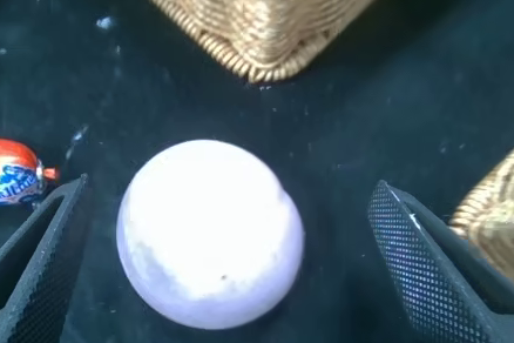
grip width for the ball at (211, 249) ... 66 millimetres.
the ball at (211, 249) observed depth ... 121 millimetres.
